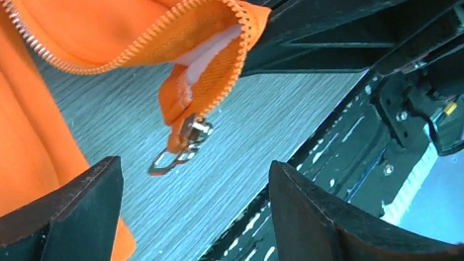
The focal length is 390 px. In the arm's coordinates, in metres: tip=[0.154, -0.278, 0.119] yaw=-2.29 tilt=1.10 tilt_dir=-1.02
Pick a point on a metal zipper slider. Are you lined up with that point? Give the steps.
Metal zipper slider: pixel (196, 130)
Where the gripper would land, going straight down: (109, 170)
Gap right in the picture ≈ -0.007 m, ignoring height (the point only appears right of the landing spot because of the viewpoint)
Gap up in the picture ≈ 0.013 m
Picture right, in the arm's axes = (cos(yaw), sin(yaw)) = (cos(-2.29), sin(-2.29)) = (-0.659, -0.752)
Picture up, in the arm's axes = (-sin(yaw), cos(yaw)) = (0.752, -0.659)
Move = gap right · picture right + gap up · picture up = -0.007 · (-0.659, -0.752) + 0.013 · (0.752, -0.659) = (0.014, -0.003) m
New position = tip + move = (0.154, -0.278) + (0.014, -0.003) = (0.168, -0.281) m
Distance to move = √(0.014² + (-0.003)²) = 0.014 m
Lined up (within 0.02 m)? 0.014 < 0.02, so yes
